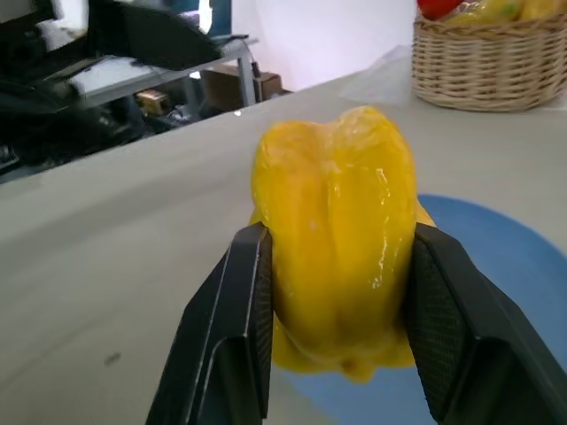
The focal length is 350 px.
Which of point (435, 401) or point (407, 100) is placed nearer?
point (435, 401)

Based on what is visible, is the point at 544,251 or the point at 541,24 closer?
the point at 544,251

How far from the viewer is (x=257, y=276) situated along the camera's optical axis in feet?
0.226

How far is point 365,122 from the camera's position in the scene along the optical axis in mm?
96

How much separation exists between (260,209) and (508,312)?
0.057 m

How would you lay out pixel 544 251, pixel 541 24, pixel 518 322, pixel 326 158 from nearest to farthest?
pixel 518 322 → pixel 326 158 → pixel 544 251 → pixel 541 24

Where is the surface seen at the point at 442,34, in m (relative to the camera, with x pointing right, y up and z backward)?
(0.207, 0.225, -0.437)

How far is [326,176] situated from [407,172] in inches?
0.75

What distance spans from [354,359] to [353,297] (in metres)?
0.019

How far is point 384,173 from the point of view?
0.081 meters

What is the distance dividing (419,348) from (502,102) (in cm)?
48.5

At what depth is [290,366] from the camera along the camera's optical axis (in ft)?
0.300

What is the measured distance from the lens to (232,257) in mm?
73

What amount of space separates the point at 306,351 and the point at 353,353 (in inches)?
0.43

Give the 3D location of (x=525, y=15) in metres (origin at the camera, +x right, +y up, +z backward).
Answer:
(0.293, 0.234, -0.410)

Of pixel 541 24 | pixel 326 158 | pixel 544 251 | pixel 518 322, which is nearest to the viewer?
pixel 518 322

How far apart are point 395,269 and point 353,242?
0.011 meters

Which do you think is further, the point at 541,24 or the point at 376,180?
the point at 541,24

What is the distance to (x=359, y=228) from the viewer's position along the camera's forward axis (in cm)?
7.8

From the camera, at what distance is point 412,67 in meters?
0.521

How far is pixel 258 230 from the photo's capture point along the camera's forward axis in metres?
0.086

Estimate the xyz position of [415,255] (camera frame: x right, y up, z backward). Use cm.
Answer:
(3.0, -1.0, -7.8)

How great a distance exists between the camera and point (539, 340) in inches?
2.37
